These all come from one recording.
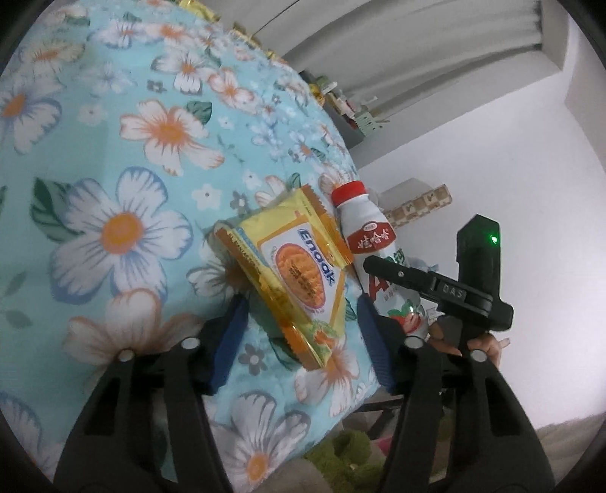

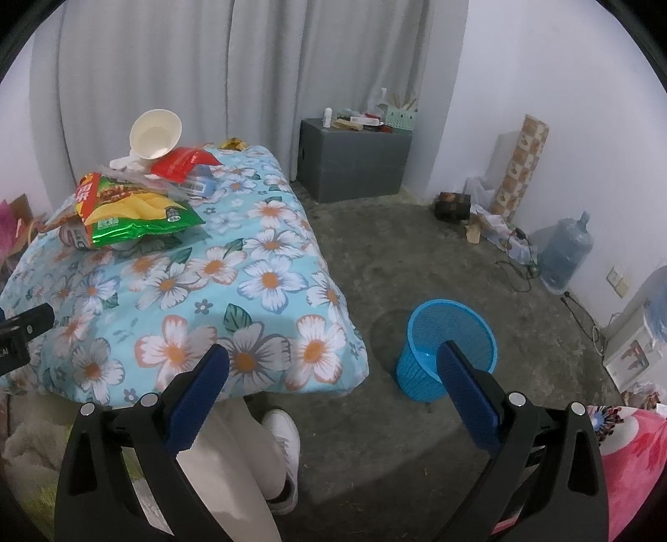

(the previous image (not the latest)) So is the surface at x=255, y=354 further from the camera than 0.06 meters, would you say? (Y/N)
Y
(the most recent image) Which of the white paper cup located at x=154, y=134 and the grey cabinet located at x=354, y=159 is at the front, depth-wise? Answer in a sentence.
Between the white paper cup located at x=154, y=134 and the grey cabinet located at x=354, y=159, the lens is nearest to the white paper cup.
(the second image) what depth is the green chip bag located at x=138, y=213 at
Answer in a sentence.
The z-distance from the camera to the green chip bag located at x=138, y=213 is 0.211 meters.
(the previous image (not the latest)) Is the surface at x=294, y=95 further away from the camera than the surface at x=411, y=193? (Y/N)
N
